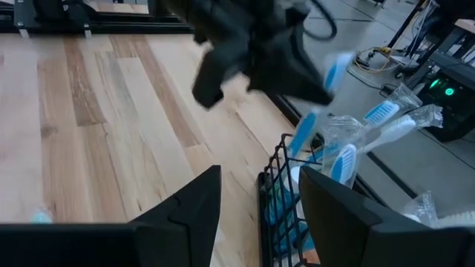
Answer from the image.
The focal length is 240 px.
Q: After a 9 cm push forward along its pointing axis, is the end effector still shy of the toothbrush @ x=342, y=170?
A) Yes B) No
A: B) No
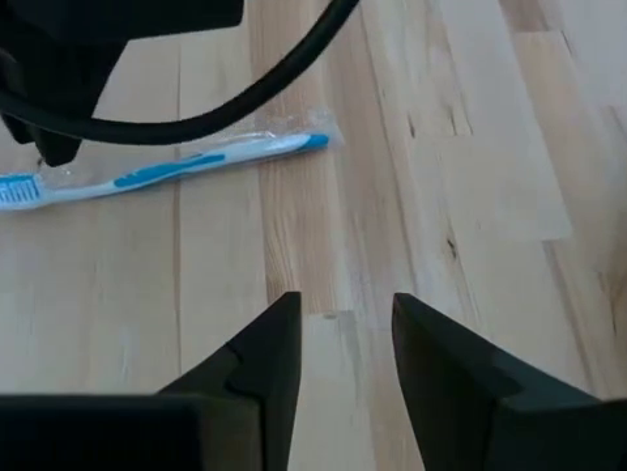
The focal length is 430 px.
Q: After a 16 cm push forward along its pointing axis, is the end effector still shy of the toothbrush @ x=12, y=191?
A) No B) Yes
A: A) No
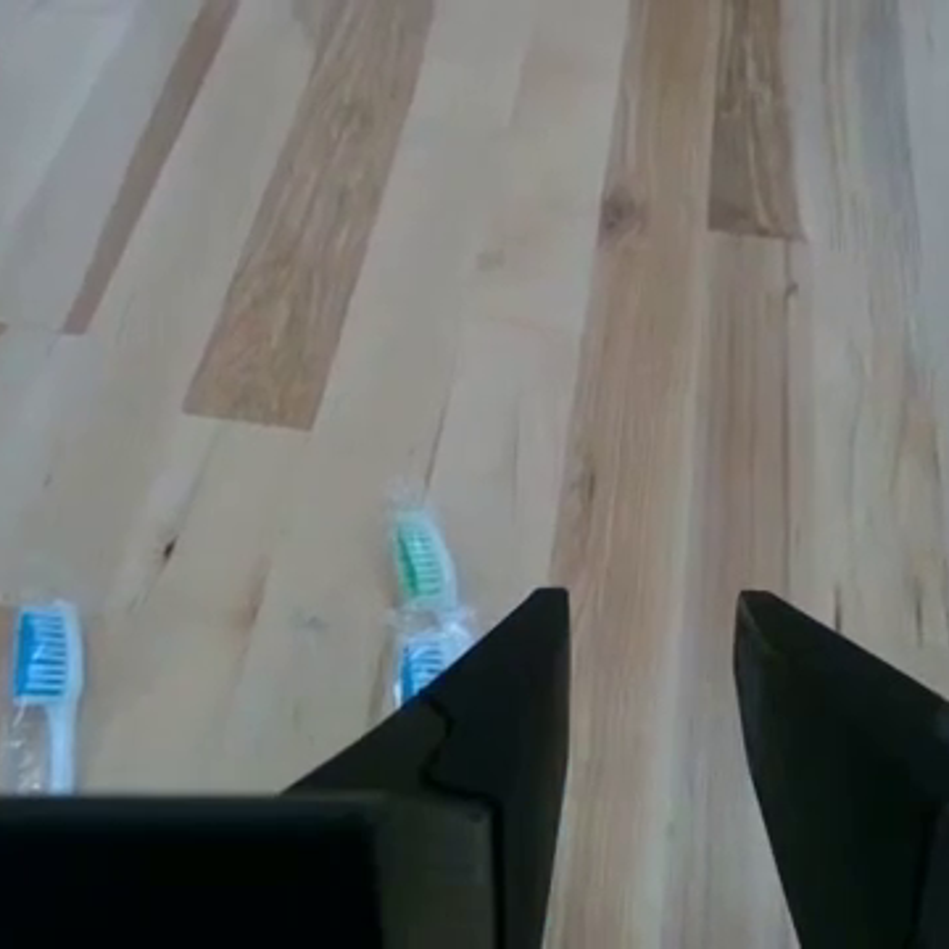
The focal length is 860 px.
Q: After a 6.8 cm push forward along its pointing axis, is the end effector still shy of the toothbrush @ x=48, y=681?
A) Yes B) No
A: A) Yes
